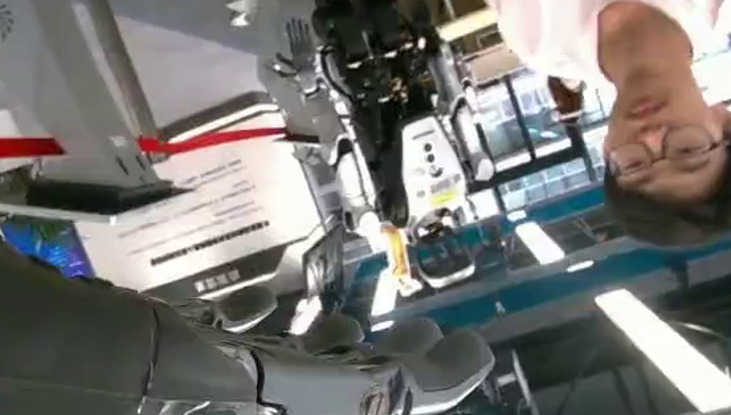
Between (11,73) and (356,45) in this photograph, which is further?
(356,45)

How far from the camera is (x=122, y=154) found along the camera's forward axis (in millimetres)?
1384

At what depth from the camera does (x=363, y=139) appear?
222.9 cm

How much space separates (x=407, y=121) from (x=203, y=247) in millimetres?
6057

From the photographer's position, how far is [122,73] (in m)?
1.890

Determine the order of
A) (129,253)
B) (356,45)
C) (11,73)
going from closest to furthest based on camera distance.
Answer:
(11,73) → (356,45) → (129,253)

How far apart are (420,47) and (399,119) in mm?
367

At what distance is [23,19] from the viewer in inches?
49.65

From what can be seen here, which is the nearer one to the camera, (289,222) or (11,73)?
(11,73)

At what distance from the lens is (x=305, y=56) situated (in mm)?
2110

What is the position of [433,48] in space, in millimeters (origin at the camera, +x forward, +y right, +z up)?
(2394, 284, 668)

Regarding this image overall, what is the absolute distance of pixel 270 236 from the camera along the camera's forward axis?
303.04 inches

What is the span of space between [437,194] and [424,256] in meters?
0.315

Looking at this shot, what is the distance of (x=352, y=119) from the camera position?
7.343 feet

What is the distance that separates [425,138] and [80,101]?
1.258 metres

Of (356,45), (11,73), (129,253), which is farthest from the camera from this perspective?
(129,253)

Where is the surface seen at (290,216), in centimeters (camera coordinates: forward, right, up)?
(765.3, -100.7, -12.0)

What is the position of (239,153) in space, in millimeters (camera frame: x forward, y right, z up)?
(7535, -1685, 725)

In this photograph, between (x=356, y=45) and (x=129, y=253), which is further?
(x=129, y=253)

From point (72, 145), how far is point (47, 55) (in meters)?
0.214

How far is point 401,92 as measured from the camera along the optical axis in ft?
7.475

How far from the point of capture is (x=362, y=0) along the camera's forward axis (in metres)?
2.235

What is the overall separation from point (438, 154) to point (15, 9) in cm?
146.6
